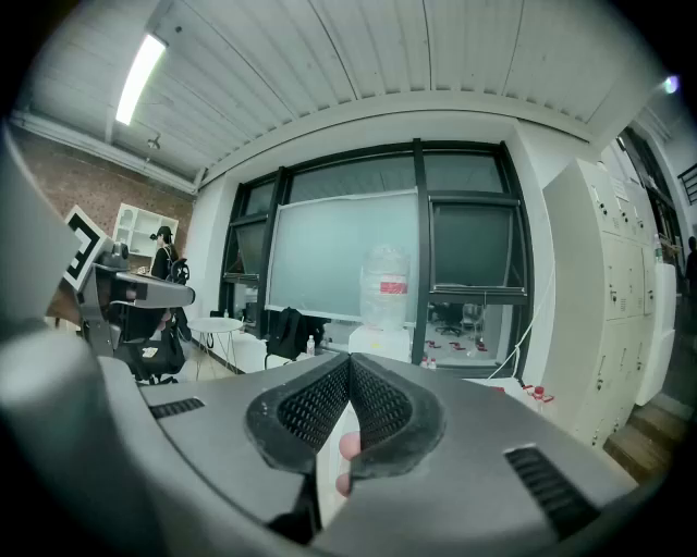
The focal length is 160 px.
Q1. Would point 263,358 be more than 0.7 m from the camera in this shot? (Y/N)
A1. Y.

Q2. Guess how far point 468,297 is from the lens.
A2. 1.12 m.

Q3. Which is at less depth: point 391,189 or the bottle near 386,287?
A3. The bottle near 386,287.

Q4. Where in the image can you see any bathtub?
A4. Not found.

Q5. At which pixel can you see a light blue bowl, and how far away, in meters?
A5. No light blue bowl visible.

